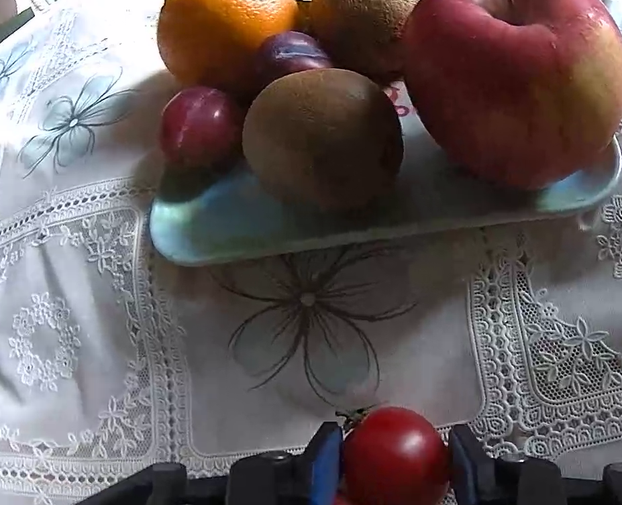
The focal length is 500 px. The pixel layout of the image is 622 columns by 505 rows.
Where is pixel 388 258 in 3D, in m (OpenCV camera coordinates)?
(0.028, 0.002, 0.178)

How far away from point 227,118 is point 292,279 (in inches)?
2.95

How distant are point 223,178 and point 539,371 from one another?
14.8cm

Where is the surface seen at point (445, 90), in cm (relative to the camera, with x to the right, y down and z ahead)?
(3.8, -4.9, 14.0)

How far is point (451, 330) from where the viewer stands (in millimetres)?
167

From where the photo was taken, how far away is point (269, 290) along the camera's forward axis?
19.0cm

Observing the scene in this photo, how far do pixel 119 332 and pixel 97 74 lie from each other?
167mm

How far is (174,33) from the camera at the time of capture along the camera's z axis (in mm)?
205

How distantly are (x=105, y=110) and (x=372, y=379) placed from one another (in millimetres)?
202

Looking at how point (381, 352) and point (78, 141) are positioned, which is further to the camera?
point (78, 141)

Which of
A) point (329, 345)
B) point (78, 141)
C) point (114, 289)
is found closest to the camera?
point (329, 345)

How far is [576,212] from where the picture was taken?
155mm

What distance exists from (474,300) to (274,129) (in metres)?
0.091

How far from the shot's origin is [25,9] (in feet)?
1.880

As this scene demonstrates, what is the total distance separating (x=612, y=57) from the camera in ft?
0.391

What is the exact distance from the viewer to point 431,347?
167 millimetres

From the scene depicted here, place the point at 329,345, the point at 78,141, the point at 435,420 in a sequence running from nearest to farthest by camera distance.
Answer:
the point at 435,420 < the point at 329,345 < the point at 78,141

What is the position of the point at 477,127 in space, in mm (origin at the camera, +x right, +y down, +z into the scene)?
(47, -38, 137)

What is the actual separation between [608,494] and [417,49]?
0.436 feet

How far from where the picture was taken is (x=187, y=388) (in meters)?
0.193

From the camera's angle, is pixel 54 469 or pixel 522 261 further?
pixel 54 469

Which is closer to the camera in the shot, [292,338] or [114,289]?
[292,338]

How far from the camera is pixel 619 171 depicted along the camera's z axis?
15.6cm
